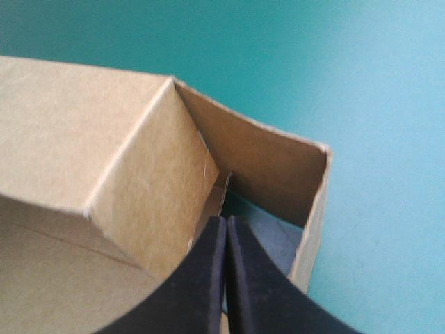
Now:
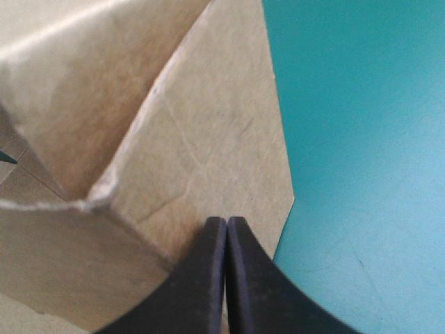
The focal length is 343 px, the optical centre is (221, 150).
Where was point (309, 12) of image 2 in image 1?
[216, 49]
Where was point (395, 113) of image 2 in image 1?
[289, 122]
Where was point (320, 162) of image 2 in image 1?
hidden
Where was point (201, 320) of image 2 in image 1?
on the gripper
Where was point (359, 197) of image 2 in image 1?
hidden
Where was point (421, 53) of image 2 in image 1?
[298, 75]
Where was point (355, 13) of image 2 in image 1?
[250, 47]
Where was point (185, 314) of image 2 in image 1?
on the gripper
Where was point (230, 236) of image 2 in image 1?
on the gripper
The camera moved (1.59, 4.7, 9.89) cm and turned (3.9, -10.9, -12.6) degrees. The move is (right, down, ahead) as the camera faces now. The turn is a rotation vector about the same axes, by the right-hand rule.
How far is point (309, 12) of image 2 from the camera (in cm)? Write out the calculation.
In image 1: (216, 49)
Lens distortion: small
With the camera's turn undone = (216, 49) rotated by (-3.9, 10.9, 12.6) degrees = (301, 80)
Shift in y = 80 - 12 = 68 px
Pixels from centre = 80 - 150 = -70 px
Depth = (focal length × move down - pixels from centre × move ahead) / shift = (343 × 4.7 - (-70) × 9.89) / 68 = (1612.1 - (-692.3)) / 68 = 2304.4 / 68 = 33.9 cm
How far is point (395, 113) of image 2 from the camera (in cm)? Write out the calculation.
In image 1: (289, 122)
Lens distortion: small
With the camera's turn undone = (289, 122) rotated by (-3.9, 10.9, 12.6) degrees = (362, 168)
Shift in y = 168 - 113 = 55 px
Pixels from centre = 168 - 150 = 18 px
Depth = (focal length × move down - pixels from centre × move ahead) / shift = (343 × 4.7 - 18 × 9.89) / 55 = (1612.1 - 178.02) / 55 = 1434.08 / 55 = 26.1 cm
